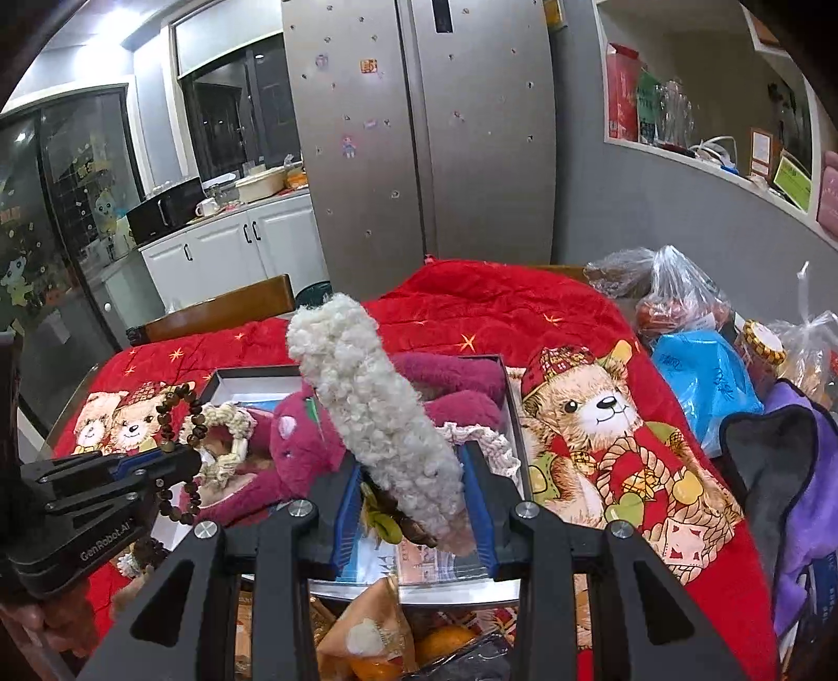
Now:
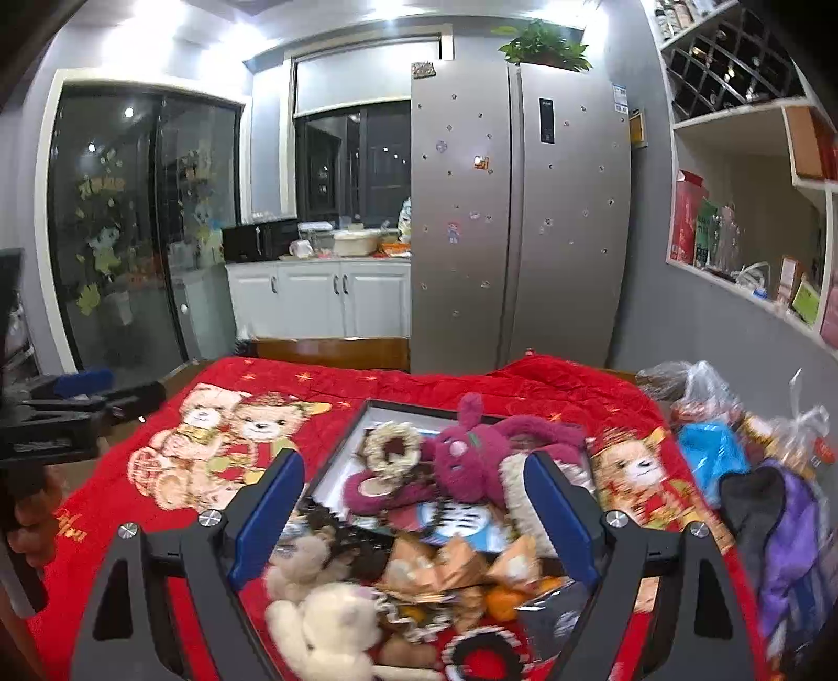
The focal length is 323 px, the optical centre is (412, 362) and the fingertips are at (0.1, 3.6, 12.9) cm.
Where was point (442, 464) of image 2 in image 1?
[275, 451]
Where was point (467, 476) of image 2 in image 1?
[302, 465]
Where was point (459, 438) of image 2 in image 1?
[289, 411]
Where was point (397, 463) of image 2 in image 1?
[222, 461]
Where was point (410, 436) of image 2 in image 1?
[233, 421]
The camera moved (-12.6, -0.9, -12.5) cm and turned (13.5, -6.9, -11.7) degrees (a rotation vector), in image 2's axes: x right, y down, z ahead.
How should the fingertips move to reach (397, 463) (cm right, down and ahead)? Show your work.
Match in image 1: (222, 461)
Lens distortion: too large to triangulate
Estimated depth: about 33.1 cm
Right of the camera: about -1.6 cm
Down from the camera: about 10.8 cm
Offset = (right, down, depth) - fingertips = (-1.6, 10.8, 33.1) - (0.1, 3.6, 12.9) = (-1.7, 7.2, 20.2) cm
Between the fingers? no
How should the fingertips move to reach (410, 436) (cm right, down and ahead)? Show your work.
Match in image 1: (233, 421)
Lens distortion: too large to triangulate
Estimated depth: about 35.1 cm
Right of the camera: about -0.2 cm
Down from the camera: about 8.3 cm
Offset = (right, down, depth) - fingertips = (-0.2, 8.3, 35.1) - (0.1, 3.6, 12.9) = (-0.3, 4.7, 22.2) cm
Between the fingers? no
